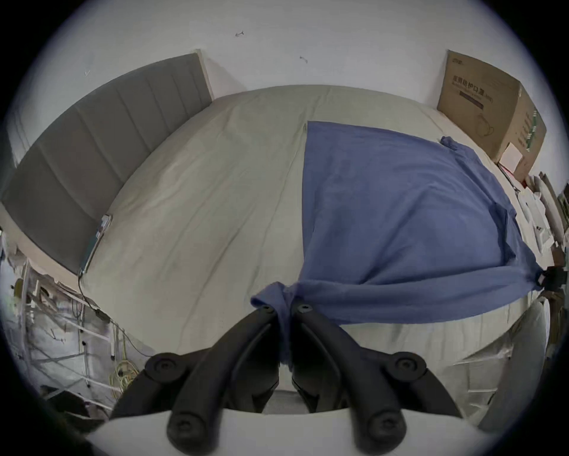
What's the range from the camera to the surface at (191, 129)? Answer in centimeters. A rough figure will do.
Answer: 49 cm
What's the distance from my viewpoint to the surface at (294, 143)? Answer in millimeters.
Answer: 320 mm
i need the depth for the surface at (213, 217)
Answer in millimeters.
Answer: 235 mm
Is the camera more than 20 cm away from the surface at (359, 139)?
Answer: yes
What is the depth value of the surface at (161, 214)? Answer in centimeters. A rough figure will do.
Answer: 26 cm
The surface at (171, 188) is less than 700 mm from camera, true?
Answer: yes
